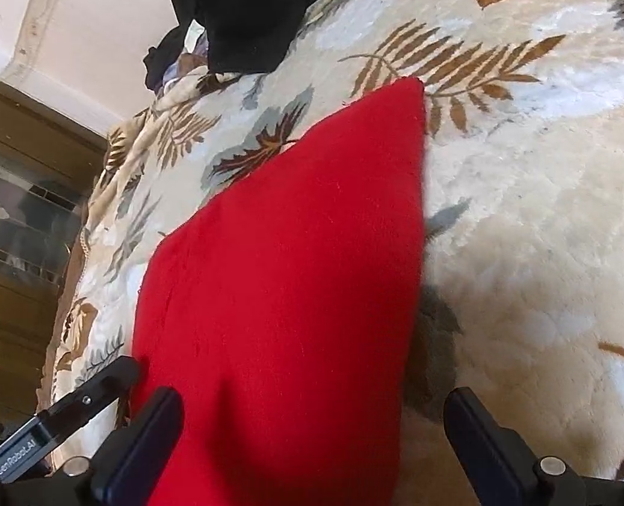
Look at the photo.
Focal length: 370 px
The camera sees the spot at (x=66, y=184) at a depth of 104.9 cm.
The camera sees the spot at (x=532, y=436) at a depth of 10.5 cm.
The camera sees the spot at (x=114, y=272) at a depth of 47.5 cm.
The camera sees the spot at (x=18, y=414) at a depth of 78.3 cm.
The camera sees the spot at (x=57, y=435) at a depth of 13.5 cm.
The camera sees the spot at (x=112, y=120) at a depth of 115.2 cm.
